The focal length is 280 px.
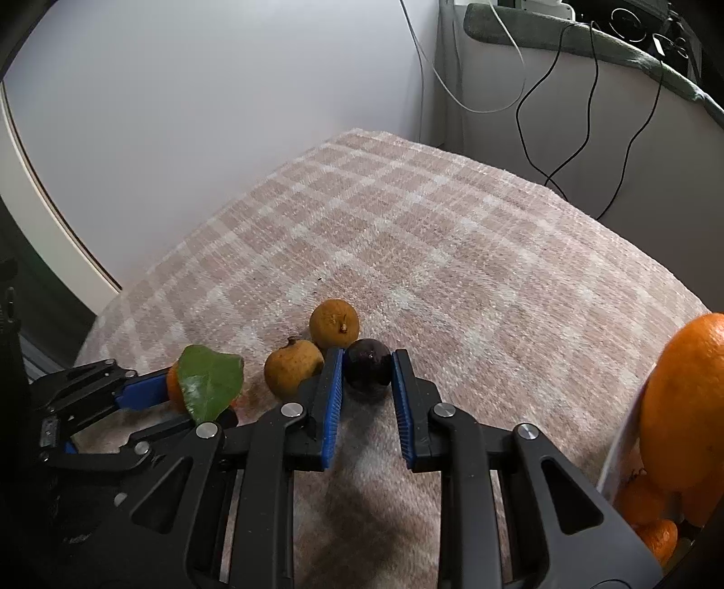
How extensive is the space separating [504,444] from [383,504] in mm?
62

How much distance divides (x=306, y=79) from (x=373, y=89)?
4.74 inches

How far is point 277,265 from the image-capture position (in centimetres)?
18.4

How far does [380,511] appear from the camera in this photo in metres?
0.088

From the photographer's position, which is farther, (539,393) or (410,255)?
(410,255)

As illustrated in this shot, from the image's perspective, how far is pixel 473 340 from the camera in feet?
0.436

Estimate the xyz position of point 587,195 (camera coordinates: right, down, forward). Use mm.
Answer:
(396, -160, 358)

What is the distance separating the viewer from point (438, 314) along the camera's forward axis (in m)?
0.145

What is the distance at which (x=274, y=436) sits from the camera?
2.56 inches

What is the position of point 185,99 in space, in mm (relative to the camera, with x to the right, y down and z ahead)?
(-167, -174, 175)

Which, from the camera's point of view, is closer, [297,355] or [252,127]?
[297,355]

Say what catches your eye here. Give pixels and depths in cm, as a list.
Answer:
- dark fruit (368, 368): 11.2 cm

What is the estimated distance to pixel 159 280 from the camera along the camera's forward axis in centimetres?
19.4

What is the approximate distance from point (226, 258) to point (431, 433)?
0.188 m

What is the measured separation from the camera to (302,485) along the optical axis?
0.321 ft

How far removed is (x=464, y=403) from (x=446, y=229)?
0.116 m

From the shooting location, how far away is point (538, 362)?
0.119m

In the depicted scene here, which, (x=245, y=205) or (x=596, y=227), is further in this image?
(x=245, y=205)
